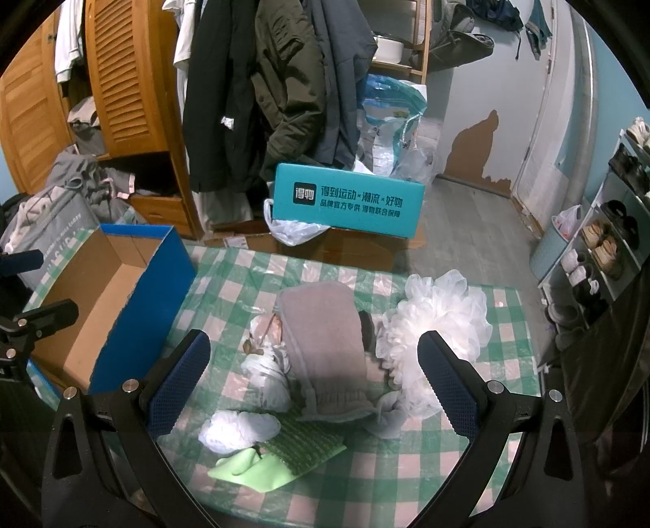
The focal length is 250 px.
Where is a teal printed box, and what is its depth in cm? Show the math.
Position in the image: (345, 203)
Edge pixels: (342, 228), (351, 171)
Span in the image = √((351 - 342)² + (228 - 171)²) = 58 px
True span ≈ 13.3 cm
Depth = focal length × true span / span in the image = 250 × 13.3 / 58 = 57.3 cm
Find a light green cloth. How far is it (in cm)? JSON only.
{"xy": [248, 471], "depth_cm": 18.9}
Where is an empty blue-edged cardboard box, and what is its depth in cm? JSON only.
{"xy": [122, 293], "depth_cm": 38.4}
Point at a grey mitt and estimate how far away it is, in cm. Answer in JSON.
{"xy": [325, 341], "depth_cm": 29.3}
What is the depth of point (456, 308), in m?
0.251
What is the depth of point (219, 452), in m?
0.210
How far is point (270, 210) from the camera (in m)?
0.604
